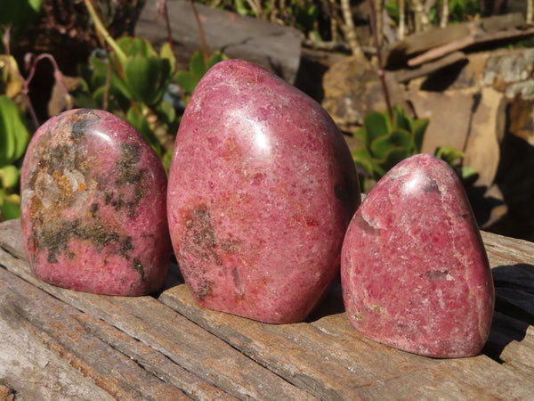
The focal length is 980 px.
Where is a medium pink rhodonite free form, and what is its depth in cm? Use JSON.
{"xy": [258, 195], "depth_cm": 46.9}
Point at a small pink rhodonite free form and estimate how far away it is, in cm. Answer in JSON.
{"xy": [417, 265], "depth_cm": 45.5}
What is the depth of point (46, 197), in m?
0.511
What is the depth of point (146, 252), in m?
0.508
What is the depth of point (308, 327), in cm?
48.6
